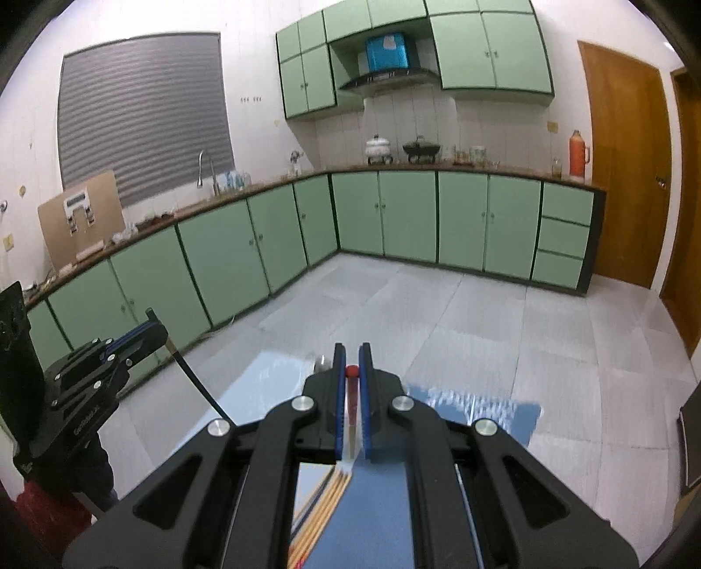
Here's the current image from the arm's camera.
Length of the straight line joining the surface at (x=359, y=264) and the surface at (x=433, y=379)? 1.33 m.
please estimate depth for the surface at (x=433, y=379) 1.10 m.
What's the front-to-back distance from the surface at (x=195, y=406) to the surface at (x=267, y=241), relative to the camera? 0.69 m.
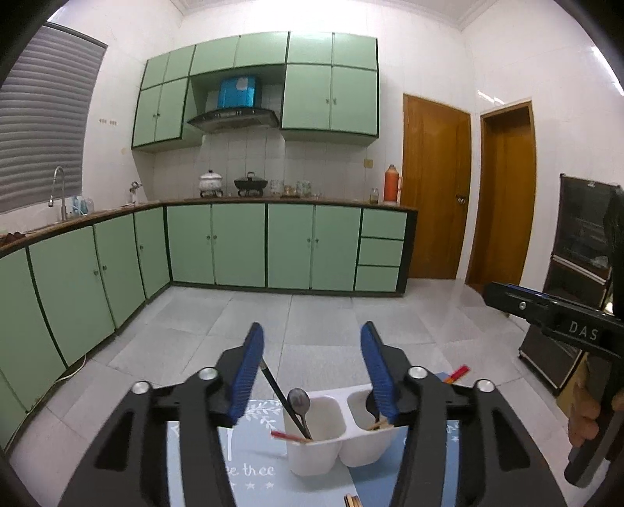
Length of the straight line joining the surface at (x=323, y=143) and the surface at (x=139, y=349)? 2.25 m.
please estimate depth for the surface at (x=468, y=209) 2.27 m.
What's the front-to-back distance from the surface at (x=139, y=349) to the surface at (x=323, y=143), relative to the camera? 1.00 m.
